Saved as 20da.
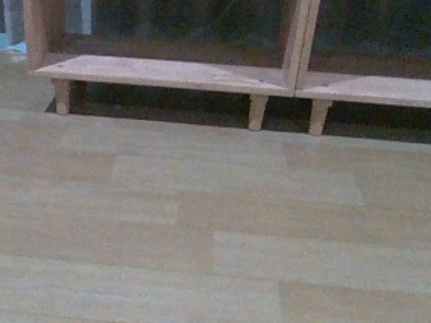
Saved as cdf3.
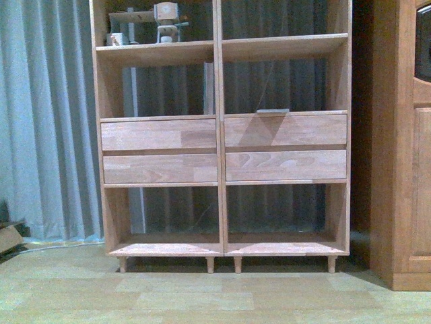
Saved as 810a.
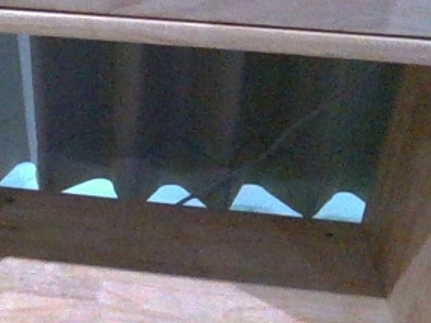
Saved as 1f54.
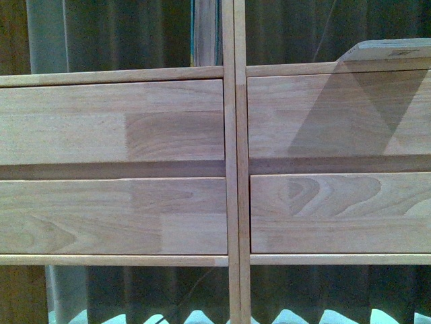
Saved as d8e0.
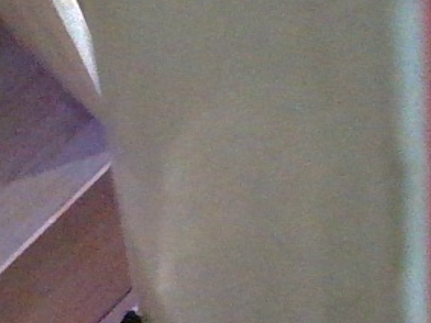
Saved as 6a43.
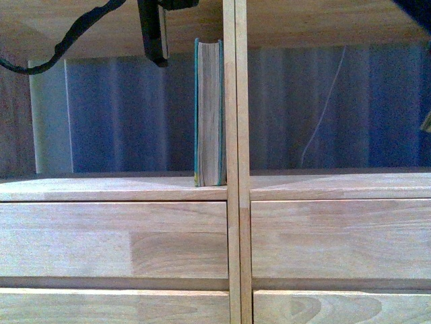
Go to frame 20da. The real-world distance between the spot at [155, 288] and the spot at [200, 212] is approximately 22.5 centimeters.
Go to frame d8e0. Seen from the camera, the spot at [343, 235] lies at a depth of 6.6 centimeters.
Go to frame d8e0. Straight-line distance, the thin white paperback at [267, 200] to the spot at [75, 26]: 39.9 centimeters.
